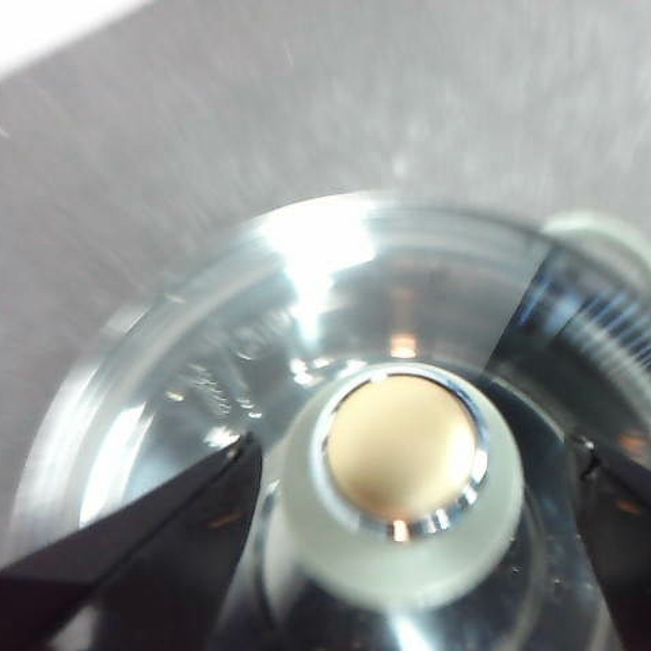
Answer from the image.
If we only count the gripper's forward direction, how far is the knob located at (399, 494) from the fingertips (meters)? 0.015 meters
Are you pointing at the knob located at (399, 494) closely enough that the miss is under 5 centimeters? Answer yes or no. yes
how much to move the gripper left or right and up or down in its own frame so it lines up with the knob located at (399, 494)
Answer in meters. left by 0.003 meters and down by 0.022 meters
